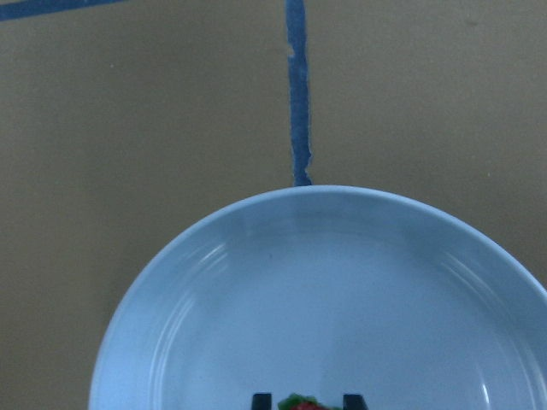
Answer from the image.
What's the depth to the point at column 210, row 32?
19.7 cm.
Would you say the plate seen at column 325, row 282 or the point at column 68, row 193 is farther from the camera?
The point at column 68, row 193.
